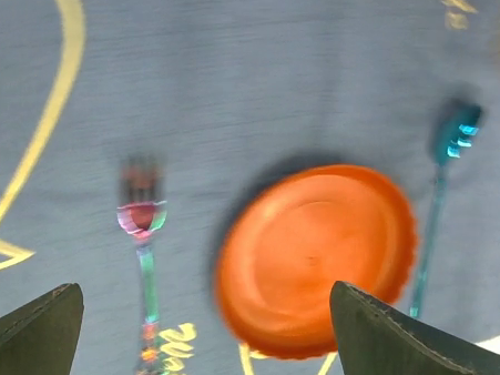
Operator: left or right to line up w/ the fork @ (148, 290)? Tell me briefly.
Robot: The side of the gripper that the fork @ (148, 290) is on is the left.
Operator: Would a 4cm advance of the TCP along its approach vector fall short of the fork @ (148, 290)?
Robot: yes
